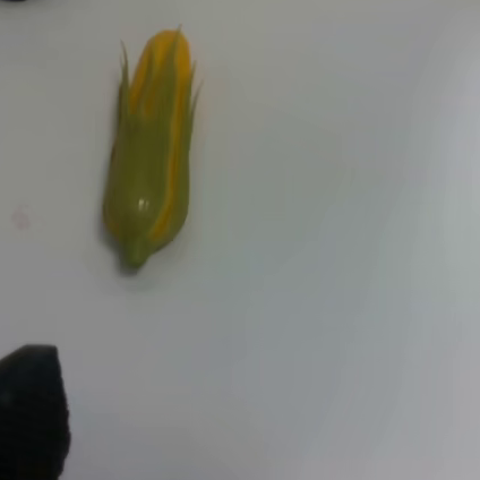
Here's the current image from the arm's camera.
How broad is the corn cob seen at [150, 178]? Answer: 4.7 cm
